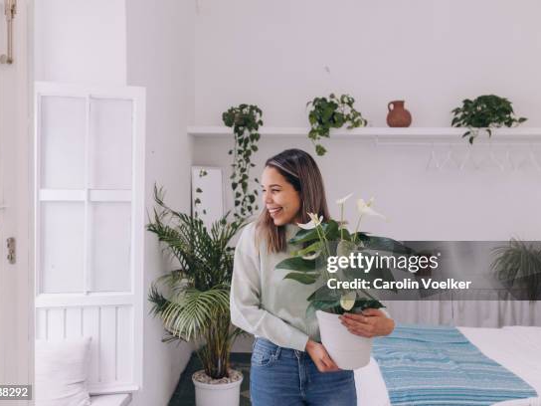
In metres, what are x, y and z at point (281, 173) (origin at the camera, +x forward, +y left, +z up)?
(1.43, -0.03, 0.08)

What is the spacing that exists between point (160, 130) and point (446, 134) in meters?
2.19

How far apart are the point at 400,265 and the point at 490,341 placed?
213 cm

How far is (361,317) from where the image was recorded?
3.95ft

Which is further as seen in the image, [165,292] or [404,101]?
[404,101]

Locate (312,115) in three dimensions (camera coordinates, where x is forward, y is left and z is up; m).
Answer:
(3.90, -0.32, 0.65)

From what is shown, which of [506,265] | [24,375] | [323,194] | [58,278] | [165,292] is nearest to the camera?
[24,375]

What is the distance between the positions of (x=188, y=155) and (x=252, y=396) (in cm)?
268

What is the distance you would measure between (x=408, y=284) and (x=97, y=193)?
1.54 metres

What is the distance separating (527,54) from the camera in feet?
13.9

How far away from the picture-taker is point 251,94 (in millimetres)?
4263

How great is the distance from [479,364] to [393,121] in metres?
1.97

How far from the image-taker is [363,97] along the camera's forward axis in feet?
13.9

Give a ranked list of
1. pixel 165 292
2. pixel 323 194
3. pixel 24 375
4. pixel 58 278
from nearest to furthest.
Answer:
pixel 24 375
pixel 323 194
pixel 58 278
pixel 165 292

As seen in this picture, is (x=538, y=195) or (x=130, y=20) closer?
(x=130, y=20)

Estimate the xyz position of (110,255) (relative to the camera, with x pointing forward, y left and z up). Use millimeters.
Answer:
(2435, 753, -246)

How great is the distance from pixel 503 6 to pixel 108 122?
3.42 metres

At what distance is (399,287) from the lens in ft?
4.41

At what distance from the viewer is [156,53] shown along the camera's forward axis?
2988 millimetres

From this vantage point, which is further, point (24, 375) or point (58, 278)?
point (58, 278)

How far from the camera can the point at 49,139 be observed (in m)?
2.34

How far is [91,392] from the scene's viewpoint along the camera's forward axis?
2.39 meters

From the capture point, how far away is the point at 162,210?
121 inches
